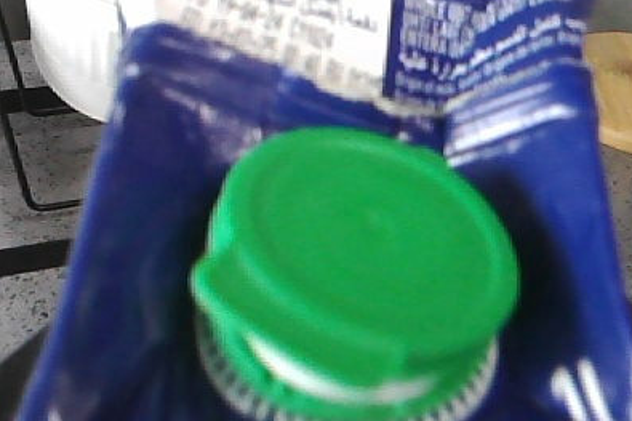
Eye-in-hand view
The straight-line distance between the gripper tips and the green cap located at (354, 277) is fifty millimetres.
